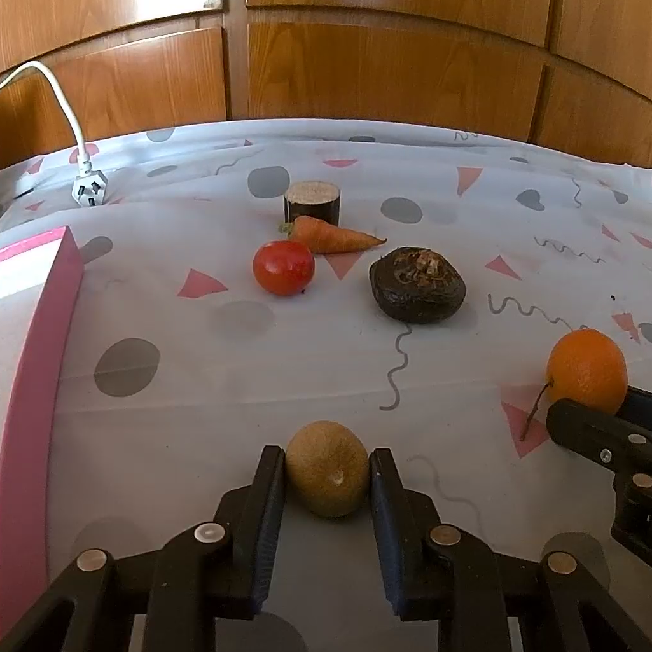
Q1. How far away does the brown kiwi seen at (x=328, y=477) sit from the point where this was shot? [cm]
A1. ~10.7 centimeters.

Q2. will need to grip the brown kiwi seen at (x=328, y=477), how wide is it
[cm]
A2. ~2.4 centimeters.

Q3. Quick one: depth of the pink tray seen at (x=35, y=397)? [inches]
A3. ~4.5 inches.

